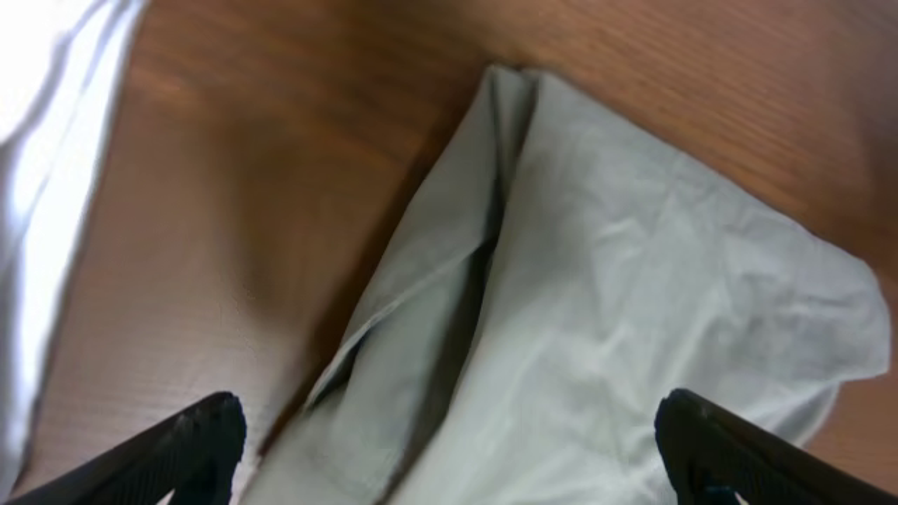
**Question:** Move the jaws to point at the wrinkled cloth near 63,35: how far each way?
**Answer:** 13.4 cm to the left, then 7.1 cm up.

